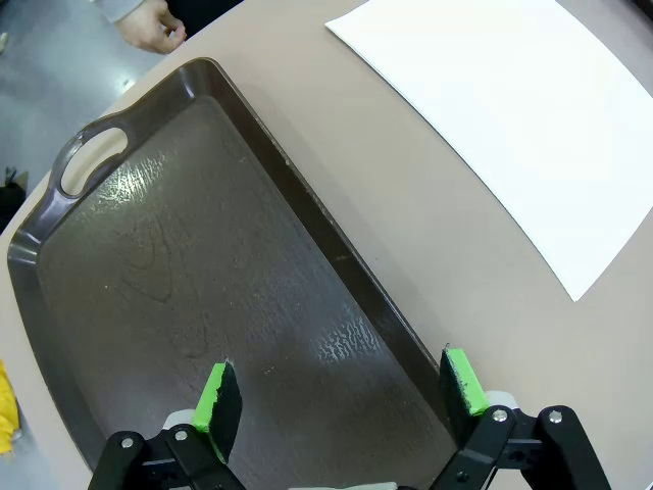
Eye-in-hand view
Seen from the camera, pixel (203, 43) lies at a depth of 30 centimetres.
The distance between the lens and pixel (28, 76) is 156 centimetres.
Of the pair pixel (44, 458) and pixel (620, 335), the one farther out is pixel (44, 458).
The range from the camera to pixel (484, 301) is 23 centimetres.
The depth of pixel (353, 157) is 26 centimetres.
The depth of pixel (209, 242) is 26 centimetres.
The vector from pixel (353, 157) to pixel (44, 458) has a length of 44 centimetres.
